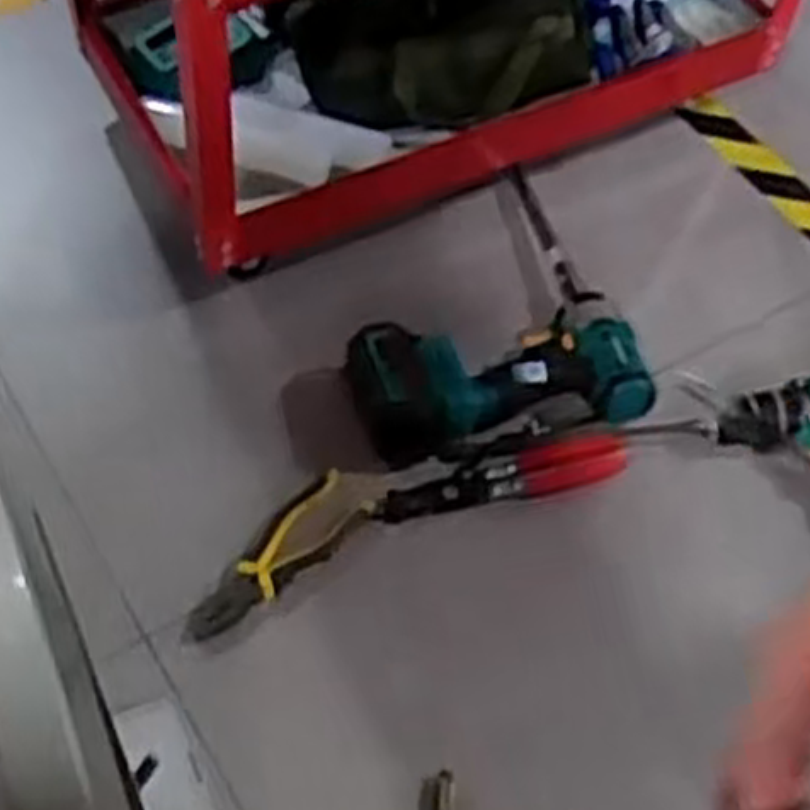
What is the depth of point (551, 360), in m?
1.266
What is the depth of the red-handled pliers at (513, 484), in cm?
124.1
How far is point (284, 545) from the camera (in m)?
1.161
